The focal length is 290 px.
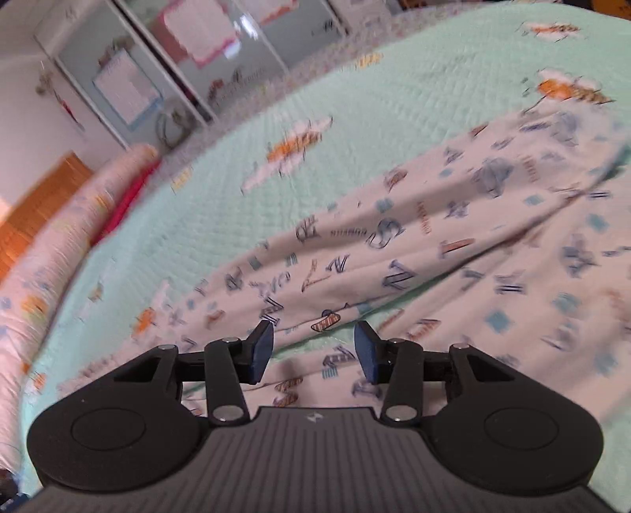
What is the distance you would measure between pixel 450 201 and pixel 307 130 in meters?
0.353

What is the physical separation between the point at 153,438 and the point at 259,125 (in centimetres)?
78.7

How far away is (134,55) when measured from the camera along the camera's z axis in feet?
5.120

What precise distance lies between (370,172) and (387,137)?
6.6 cm

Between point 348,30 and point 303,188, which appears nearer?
point 303,188

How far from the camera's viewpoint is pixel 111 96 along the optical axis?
173.1 centimetres

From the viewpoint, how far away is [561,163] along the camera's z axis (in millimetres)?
157

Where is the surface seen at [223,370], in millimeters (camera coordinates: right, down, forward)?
(-27, 32, 77)

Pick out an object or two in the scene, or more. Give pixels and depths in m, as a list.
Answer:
- trousers (454, 245): 0.175 m

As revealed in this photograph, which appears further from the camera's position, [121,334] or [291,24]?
[291,24]

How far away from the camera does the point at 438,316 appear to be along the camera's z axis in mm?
155

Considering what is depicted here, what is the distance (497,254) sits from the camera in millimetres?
157

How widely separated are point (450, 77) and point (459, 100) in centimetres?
9.5

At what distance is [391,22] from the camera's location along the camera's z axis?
0.931m

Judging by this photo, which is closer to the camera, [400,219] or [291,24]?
[400,219]

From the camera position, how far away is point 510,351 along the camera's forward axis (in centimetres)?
11.9

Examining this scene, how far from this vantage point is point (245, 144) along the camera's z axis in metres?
0.663

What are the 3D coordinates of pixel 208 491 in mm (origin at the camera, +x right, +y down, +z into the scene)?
(-18, 38, 35)
